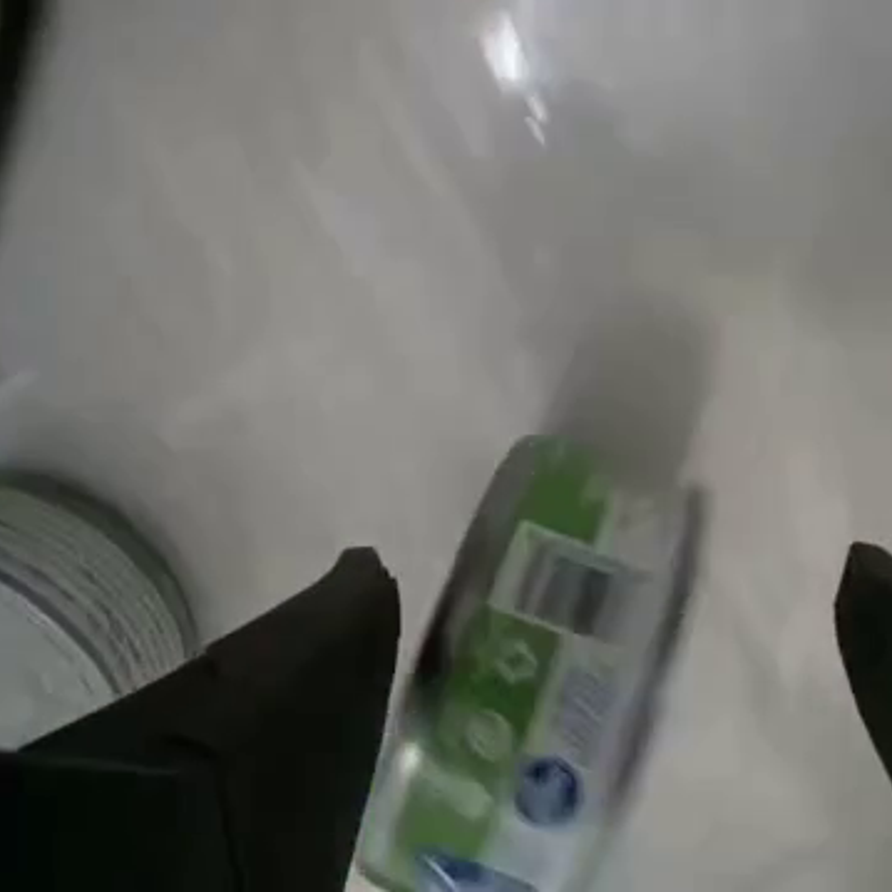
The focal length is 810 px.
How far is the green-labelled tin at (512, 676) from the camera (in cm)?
10.5
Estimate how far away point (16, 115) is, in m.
0.157
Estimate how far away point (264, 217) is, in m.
0.159
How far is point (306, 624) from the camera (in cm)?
8.2
